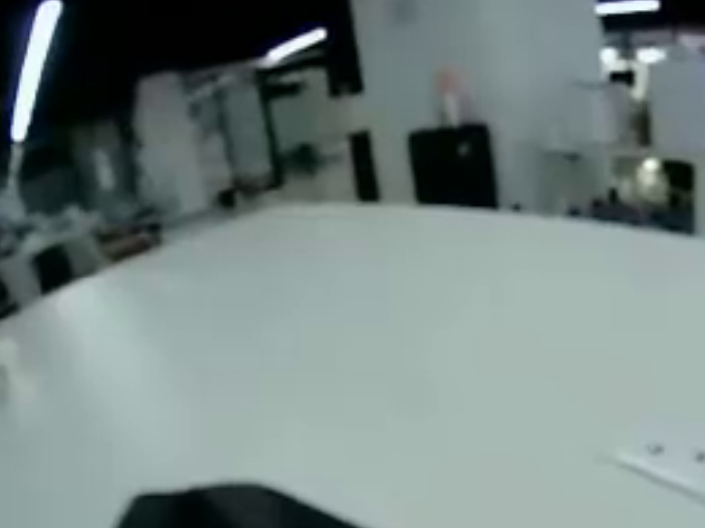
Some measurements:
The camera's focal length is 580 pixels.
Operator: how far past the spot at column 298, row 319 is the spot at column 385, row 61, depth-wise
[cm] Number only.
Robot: 219.0
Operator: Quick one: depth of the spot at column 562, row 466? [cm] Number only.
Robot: 36.9
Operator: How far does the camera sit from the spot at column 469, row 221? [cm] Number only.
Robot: 117.2
